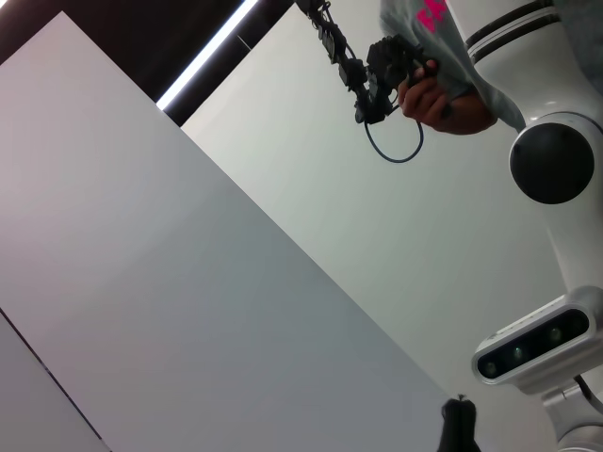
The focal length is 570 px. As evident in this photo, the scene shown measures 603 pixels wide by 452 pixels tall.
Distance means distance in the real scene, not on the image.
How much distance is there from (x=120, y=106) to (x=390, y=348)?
560 mm

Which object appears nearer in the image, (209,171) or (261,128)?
(209,171)

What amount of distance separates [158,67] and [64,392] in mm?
2311

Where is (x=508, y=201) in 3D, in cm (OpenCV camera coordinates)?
(59.8, -7.4, 162.2)

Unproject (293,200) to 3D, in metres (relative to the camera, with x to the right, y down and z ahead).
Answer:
(-0.006, -0.094, 1.892)

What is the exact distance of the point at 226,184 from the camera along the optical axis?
0.878m

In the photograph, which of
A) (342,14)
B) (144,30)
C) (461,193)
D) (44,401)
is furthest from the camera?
(144,30)

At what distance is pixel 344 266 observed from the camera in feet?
5.716

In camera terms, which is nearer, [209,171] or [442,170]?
[209,171]

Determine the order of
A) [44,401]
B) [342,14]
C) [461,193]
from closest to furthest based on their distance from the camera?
[44,401]
[461,193]
[342,14]

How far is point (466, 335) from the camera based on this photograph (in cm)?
155.6

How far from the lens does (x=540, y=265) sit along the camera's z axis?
1.544 metres

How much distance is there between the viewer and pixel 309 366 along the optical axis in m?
0.810

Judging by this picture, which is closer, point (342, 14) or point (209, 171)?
point (209, 171)

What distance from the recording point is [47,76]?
94.4 centimetres

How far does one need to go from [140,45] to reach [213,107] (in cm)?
78.8

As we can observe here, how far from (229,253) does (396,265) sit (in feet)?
3.010

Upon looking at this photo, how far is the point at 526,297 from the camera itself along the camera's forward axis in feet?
5.033

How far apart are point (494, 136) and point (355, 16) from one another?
0.665 m

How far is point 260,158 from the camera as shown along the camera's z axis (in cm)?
200.8

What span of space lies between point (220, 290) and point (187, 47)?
2320 mm

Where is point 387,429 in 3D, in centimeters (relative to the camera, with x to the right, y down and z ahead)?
(12.5, 27.3, 78.1)

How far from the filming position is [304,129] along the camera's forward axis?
77.74 inches
